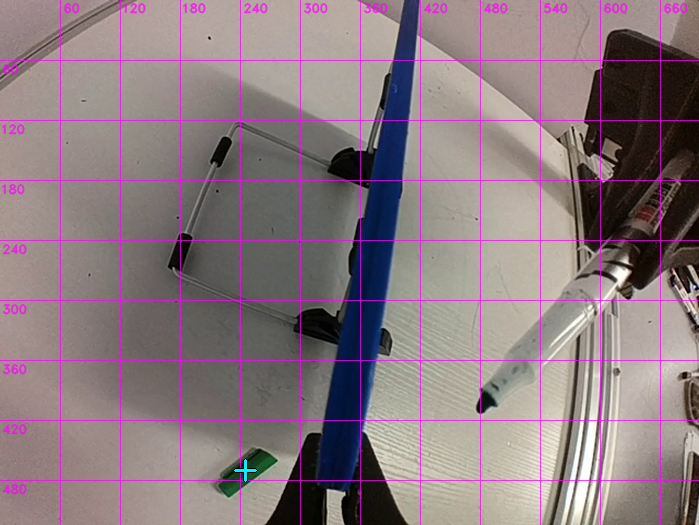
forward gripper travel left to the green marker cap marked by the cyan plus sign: 6.7 centimetres
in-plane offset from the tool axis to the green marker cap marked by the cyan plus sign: 6.2 centimetres to the left and 12.9 centimetres down
